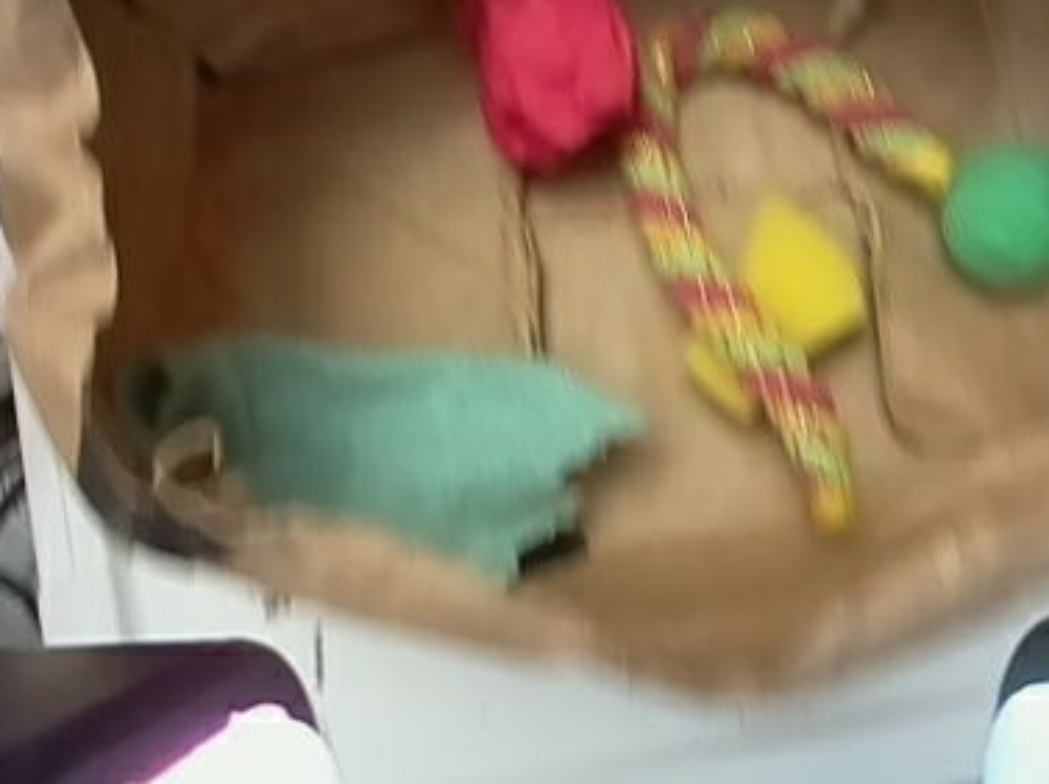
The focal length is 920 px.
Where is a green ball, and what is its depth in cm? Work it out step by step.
Position in the image: (1017, 198)
Opposite edges: (1015, 143), (1015, 290)
Size in pixels = 290 - 143 = 147 px
True size: about 4.1 cm
Distance = focal length * true size / size in pixels = 920 * 4.1 / 147 = 25.7 cm
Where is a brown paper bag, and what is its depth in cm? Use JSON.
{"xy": [223, 76], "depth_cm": 28.6}
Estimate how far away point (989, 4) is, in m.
0.278
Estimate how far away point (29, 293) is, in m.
0.169
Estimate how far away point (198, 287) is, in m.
0.277
